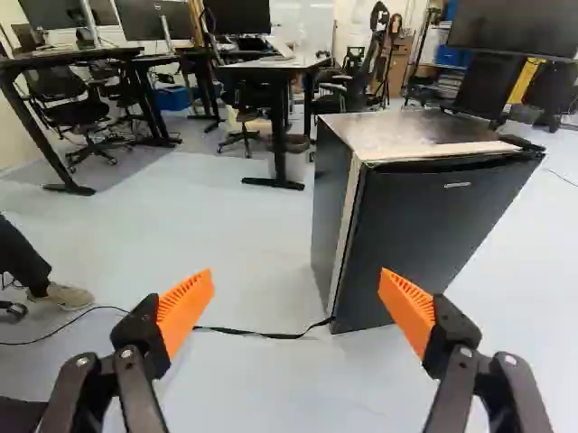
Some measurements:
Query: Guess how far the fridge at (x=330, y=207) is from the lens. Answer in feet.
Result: 2.4
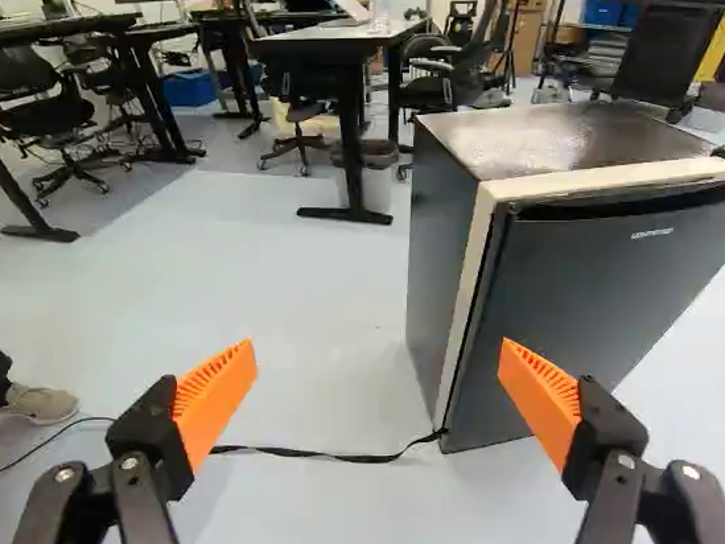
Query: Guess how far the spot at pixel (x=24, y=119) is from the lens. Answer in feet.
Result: 6.2
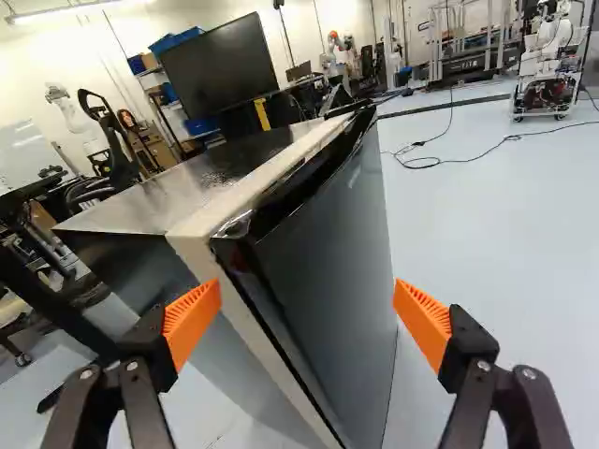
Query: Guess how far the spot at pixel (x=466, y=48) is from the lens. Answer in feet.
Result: 16.5
